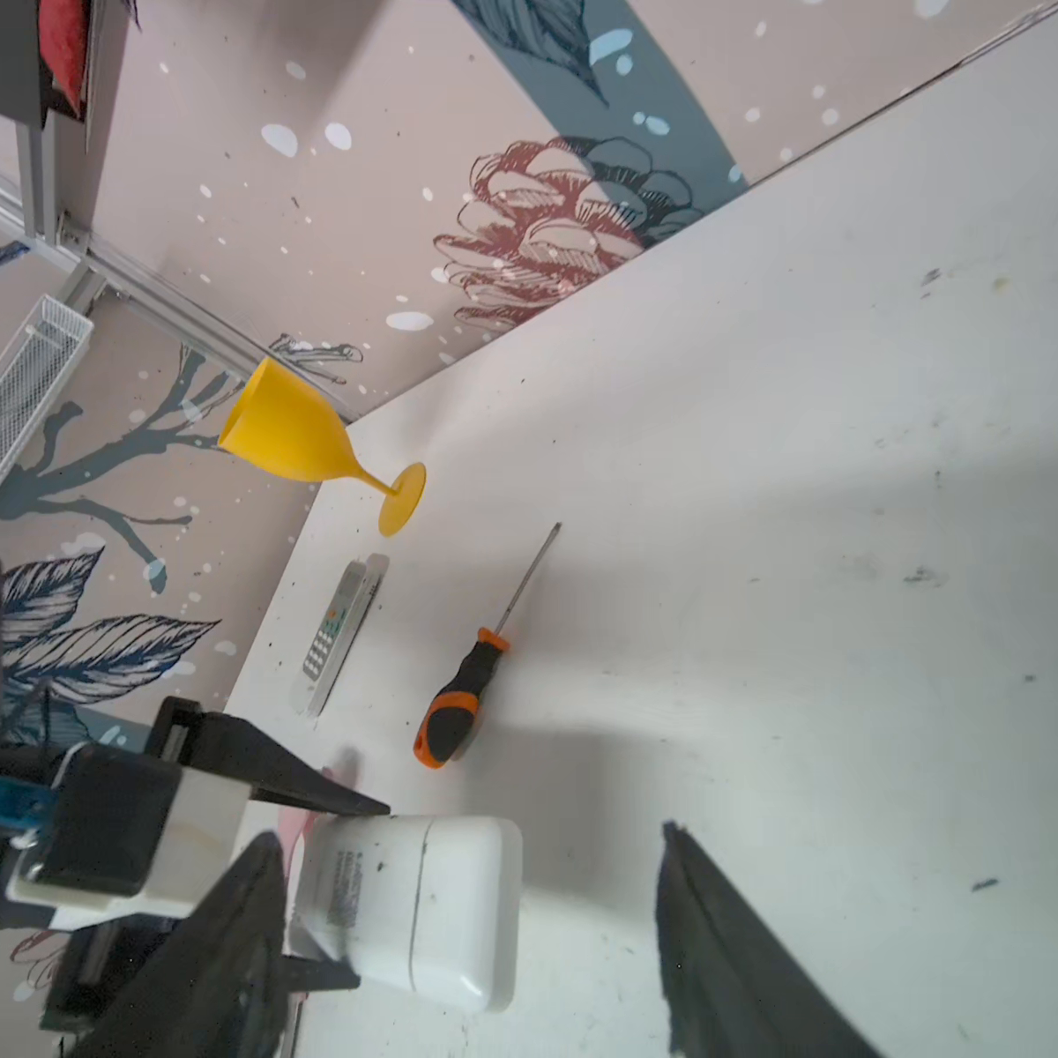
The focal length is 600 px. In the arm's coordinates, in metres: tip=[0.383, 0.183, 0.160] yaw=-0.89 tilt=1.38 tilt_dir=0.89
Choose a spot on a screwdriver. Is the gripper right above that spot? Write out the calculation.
Screwdriver: at (449, 721)
Spot straight below the gripper: (858, 999)
Offset right in the picture ≈ -0.155 m
Offset up in the picture ≈ 0.140 m
Picture right, in the arm's axes = (cos(yaw), sin(yaw)) = (cos(-0.89), sin(-0.89)) = (0.629, -0.777)
Picture up, in the arm's axes = (-sin(yaw), cos(yaw)) = (0.777, 0.629)
Move = offset right * picture right + offset up * picture up = -0.155 * (0.629, -0.777) + 0.140 * (0.777, 0.629) = (0.011, 0.208) m
New position = tip + move = (0.383, 0.183) + (0.011, 0.208) = (0.394, 0.391) m
Distance to move = sqrt(0.011^2 + 0.208^2) = 0.208 m
Lined up (within 0.02 m)? 0.208 >= 0.02, so no
